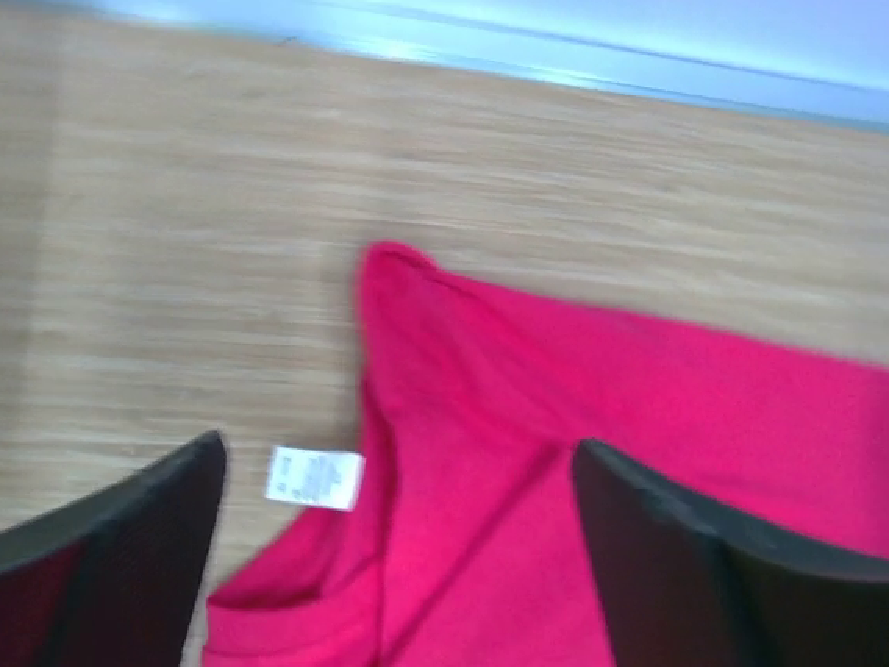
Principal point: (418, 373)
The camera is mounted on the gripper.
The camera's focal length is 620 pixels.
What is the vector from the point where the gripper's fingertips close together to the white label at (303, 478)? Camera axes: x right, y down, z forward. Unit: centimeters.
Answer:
(-5.1, 3.1, 14.0)
